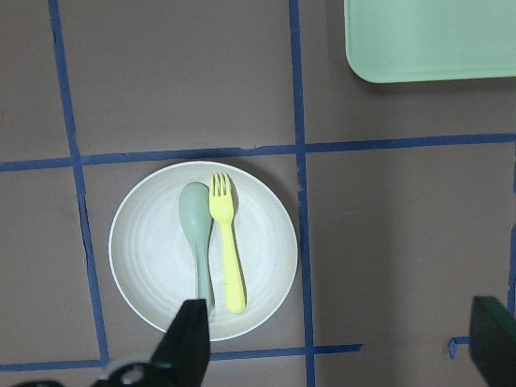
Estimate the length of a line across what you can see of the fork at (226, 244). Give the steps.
Physical size ~ 15.4 cm
Edges: (217, 173), (235, 312)
Apparent size = sqrt((235 - 217)**2 + (312 - 173)**2) = 140 px
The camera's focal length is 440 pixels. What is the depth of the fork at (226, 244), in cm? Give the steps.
Depth = focal length * physical size / apparent size = 440 * 15.4 / 140 = 48.4 cm
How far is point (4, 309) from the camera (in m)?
0.49
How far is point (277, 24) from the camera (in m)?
0.44
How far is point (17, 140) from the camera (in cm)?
45.2
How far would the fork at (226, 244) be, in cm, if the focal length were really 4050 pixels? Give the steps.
Depth = focal length * physical size / apparent size = 4050 * 15.4 / 140 = 445.5 cm
